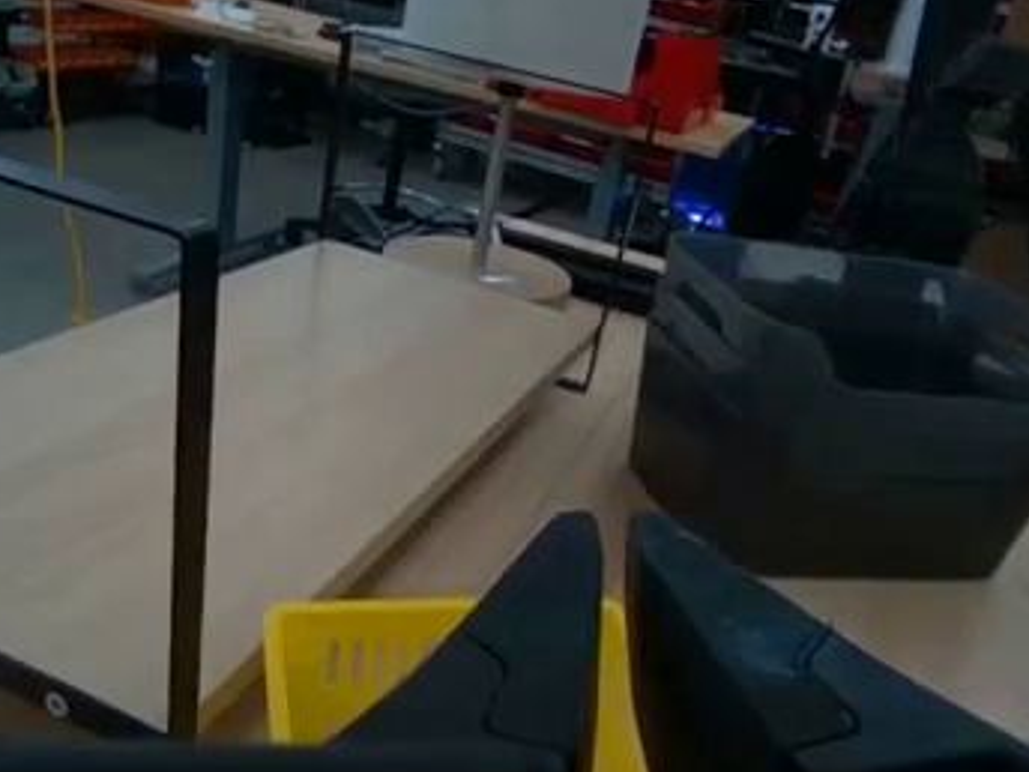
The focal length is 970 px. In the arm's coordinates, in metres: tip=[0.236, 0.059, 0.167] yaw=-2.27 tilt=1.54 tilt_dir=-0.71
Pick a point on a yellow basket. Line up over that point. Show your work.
Yellow basket: at (354, 662)
Spot straight below the gripper: below the picture
Offset right in the picture ≈ -0.040 m
Offset up in the picture ≈ 0.150 m
Picture right, in the arm's axes = (cos(yaw), sin(yaw)) = (cos(-2.27), sin(-2.27)) = (-0.644, -0.765)
Picture up, in the arm's axes = (-sin(yaw), cos(yaw)) = (0.765, -0.644)
Move = offset right × picture right + offset up × picture up = -0.040 × (-0.644, -0.765) + 0.150 × (0.765, -0.644) = (0.141, -0.066) m
Target = tip + move = (0.236, 0.059) + (0.141, -0.066) = (0.377, -0.007) m
Distance to move = √(0.141² + (-0.066)²) = 0.156 m
Lined up before the move (within 0.02 m)? 0.156 ≥ 0.02, so no
